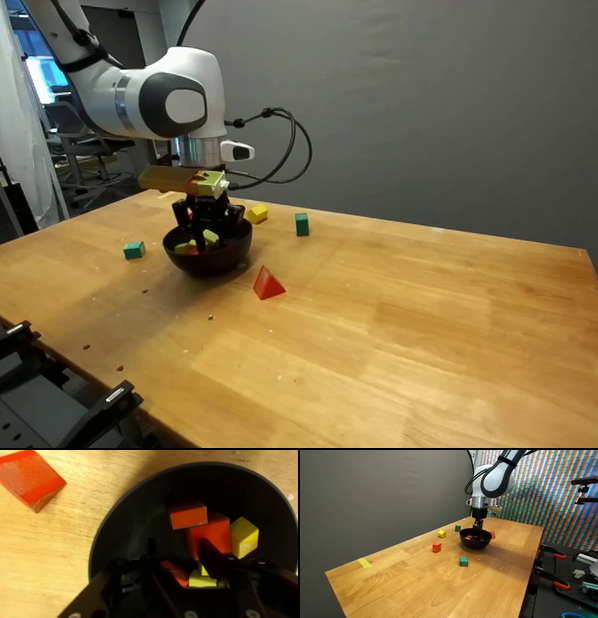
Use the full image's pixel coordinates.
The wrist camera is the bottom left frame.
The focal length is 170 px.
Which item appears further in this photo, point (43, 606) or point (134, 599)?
point (43, 606)

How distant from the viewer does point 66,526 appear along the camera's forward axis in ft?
0.596

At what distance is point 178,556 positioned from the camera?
19.6 cm

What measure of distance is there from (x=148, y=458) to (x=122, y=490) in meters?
0.041

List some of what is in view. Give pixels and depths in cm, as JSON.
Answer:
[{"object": "yellow block", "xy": [244, 537], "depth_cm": 15.2}, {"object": "red block", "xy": [218, 531], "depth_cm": 15.7}]

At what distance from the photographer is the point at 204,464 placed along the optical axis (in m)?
0.106

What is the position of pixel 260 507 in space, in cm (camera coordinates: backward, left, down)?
(-14.4, -9.3, -2.3)

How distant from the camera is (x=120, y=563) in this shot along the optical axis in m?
0.115

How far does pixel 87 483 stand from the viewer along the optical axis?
0.556 ft

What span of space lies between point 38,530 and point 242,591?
0.631 feet

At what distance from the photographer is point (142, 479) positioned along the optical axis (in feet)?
0.566

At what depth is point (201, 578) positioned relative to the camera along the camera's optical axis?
175 millimetres

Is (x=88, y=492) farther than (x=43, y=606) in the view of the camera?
No

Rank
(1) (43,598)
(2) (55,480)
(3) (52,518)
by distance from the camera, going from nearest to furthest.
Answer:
(2) (55,480), (3) (52,518), (1) (43,598)

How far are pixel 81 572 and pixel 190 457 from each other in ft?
0.566

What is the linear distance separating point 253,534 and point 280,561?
0.032 m

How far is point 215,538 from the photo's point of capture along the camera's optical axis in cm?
15.9

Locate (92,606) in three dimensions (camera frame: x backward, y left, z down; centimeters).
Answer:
(-8.0, 2.6, 3.4)
